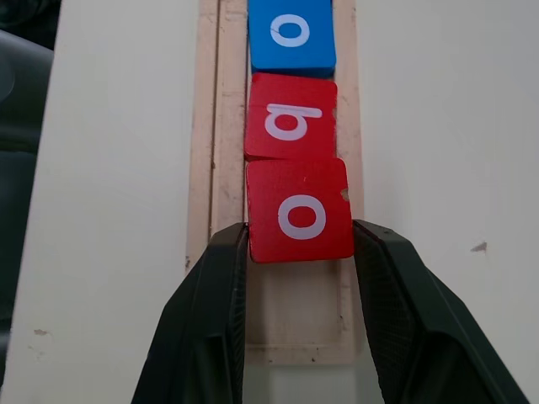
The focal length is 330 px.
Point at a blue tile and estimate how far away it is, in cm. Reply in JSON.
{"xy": [298, 48], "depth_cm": 11.5}
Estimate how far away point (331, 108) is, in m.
0.111
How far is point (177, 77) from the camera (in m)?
0.126
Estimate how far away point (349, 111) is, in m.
0.123
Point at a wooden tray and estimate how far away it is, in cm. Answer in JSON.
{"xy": [301, 320], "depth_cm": 10.9}
